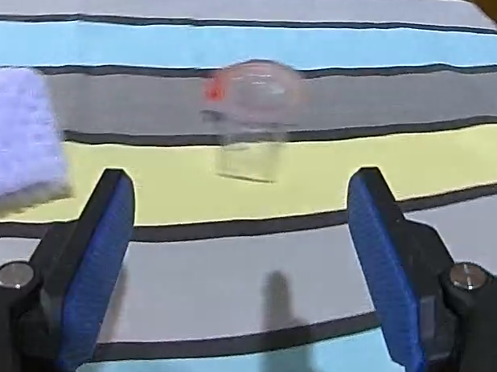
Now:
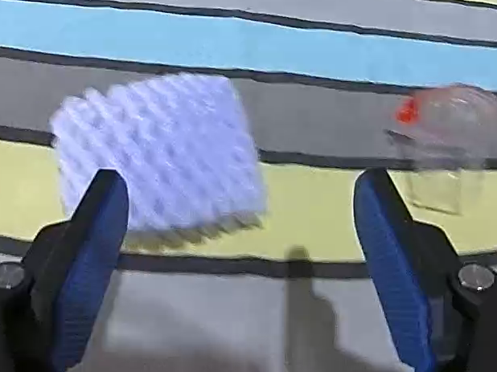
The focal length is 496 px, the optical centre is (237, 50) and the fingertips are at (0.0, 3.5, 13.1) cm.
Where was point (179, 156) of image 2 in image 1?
out of view
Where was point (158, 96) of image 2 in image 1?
out of view
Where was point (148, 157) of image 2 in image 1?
out of view
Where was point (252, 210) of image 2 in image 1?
[52, 180]
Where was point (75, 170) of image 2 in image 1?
out of view
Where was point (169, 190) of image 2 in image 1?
out of view
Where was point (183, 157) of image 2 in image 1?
out of view
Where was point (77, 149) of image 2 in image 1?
out of view
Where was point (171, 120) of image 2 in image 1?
out of view
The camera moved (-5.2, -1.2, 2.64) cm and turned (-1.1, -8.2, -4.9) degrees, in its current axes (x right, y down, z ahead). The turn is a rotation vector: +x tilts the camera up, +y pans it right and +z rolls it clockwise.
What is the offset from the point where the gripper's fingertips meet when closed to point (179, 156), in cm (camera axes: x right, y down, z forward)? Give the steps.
Same point in image 1: out of view, so can't triangulate
Depth by eye ≈ 14.5 cm
Right of the camera = (x - centre x) · depth / focal length = (179 - 237) · 14.5 / 496 = -1.7 cm
Down from the camera = (y - centre y) · depth / focal length = (156 - 50) · 14.5 / 496 = 3.1 cm
From the fingertips = (right, down, depth) - fingertips = (-1.7, 3.1, 14.5) - (0.0, 3.5, 13.1) = (-1.7, -0.4, 1.4) cm
Between the fingers? maybe
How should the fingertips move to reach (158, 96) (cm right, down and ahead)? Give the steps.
Same point in image 1: out of view, so can't triangulate
Depth by eye ≈ 15.2 cm
Right of the camera = (x - centre x) · depth / focal length = (158 - 237) · 15.2 / 496 = -2.4 cm
Down from the camera = (y - centre y) · depth / focal length = (96 - 50) · 15.2 / 496 = 1.4 cm
From the fingertips = (right, down, depth) - fingertips = (-2.4, 1.4, 15.2) - (0.0, 3.5, 13.1) = (-2.4, -2.1, 2.1) cm
Between the fingers? no
